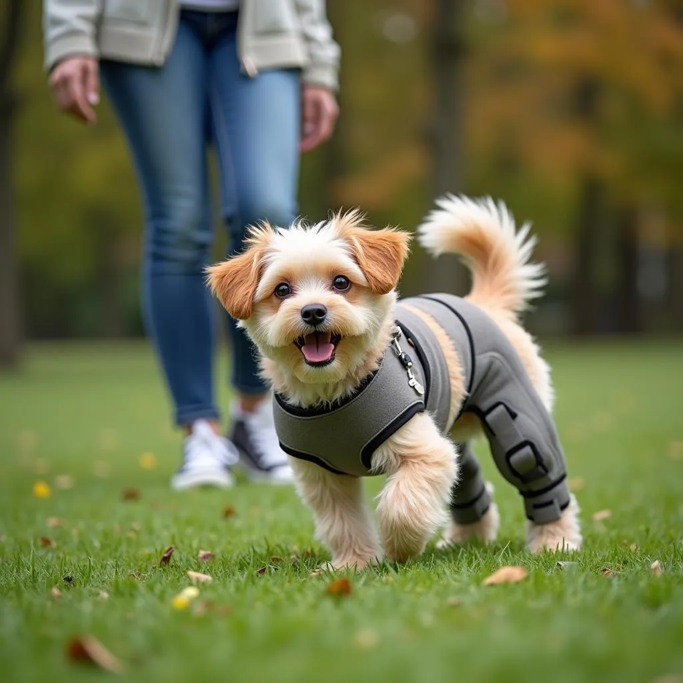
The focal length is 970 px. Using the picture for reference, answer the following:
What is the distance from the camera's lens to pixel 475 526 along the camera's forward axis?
3.66 m

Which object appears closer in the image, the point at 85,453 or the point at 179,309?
the point at 179,309

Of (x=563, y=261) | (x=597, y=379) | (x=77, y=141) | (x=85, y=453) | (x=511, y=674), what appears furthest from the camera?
(x=563, y=261)

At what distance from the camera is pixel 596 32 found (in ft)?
62.9

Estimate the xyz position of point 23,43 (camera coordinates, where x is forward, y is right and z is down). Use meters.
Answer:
(18.12, -5.97, -5.58)

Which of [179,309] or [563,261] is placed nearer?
[179,309]

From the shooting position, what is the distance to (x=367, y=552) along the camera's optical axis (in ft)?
10.1

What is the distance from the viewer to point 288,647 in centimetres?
188

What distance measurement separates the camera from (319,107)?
16.5 feet

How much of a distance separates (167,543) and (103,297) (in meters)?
30.5

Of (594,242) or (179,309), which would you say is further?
(594,242)

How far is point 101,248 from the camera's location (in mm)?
29938

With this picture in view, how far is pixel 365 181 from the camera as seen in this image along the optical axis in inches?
836

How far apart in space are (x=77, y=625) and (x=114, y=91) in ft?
10.3

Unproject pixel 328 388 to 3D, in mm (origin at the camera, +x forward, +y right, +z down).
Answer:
(2969, -40, 144)

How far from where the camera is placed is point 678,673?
1676 millimetres

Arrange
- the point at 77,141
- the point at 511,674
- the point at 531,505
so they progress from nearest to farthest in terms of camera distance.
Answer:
the point at 511,674
the point at 531,505
the point at 77,141

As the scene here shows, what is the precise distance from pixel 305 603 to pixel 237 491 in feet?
8.38

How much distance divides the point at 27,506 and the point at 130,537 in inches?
46.8

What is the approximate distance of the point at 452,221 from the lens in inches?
145

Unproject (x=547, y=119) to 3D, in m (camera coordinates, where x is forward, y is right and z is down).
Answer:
(21.50, 4.59, -4.93)

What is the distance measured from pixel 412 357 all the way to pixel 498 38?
19.8m

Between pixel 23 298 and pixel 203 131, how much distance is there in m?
33.0
